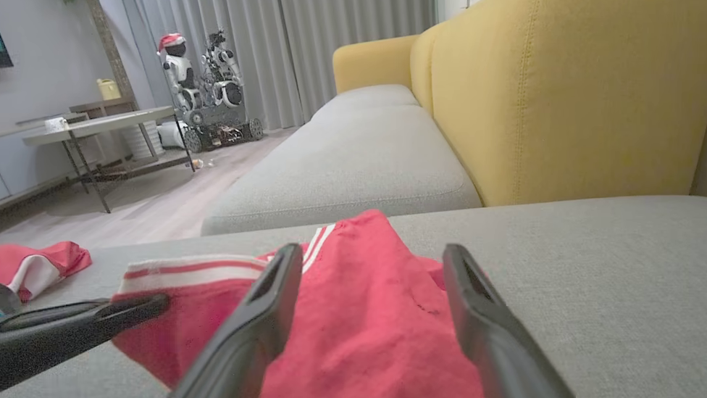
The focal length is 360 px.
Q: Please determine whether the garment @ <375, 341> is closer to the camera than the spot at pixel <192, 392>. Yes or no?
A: no
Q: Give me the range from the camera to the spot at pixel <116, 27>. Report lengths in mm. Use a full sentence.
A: The spot at pixel <116, 27> has a depth from the camera of 3458mm.
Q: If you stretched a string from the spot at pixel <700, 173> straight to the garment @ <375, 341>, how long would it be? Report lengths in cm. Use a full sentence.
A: The straight-line distance between the spot at pixel <700, 173> and the garment @ <375, 341> is 65.9cm.
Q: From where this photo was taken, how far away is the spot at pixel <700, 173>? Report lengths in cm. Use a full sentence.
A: The spot at pixel <700, 173> has a depth from the camera of 53.6cm.
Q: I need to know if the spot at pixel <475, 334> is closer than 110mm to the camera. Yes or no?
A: yes
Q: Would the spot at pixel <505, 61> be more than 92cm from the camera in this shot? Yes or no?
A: no
